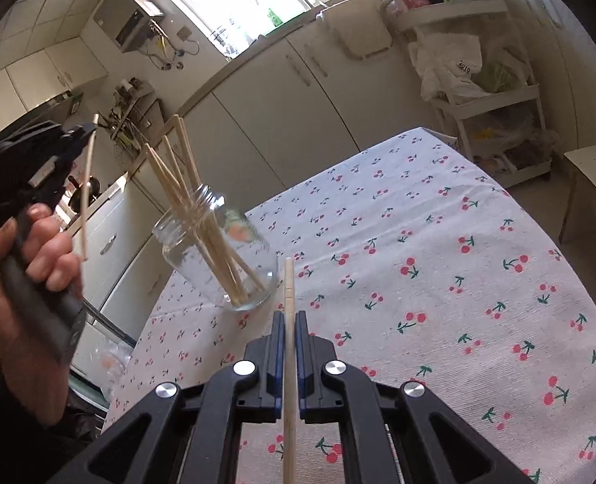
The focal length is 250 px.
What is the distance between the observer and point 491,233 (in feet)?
0.45

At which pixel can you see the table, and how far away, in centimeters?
(430, 246), 16.8 centimeters

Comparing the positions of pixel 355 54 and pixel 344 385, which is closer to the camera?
pixel 344 385

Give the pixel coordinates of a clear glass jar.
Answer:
(223, 266)

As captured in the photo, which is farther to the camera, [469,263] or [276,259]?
[276,259]

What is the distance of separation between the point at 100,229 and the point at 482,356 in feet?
4.63

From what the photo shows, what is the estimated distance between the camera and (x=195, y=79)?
126.4 centimetres

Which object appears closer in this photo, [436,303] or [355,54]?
[436,303]

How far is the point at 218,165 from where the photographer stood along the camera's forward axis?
1092 mm

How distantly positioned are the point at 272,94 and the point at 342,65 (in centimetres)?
28.3

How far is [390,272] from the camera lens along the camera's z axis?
17.5 cm

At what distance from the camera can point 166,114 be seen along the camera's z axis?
1.44 m

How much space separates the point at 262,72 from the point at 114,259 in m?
1.09

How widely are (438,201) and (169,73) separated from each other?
5.900 ft

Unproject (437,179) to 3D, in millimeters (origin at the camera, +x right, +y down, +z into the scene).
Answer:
(136, -64, 213)

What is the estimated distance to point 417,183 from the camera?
0.23 meters

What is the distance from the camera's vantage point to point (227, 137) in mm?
987

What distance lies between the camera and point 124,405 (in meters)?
0.22

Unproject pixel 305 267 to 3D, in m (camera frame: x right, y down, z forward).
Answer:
(0.008, 0.024, 0.240)
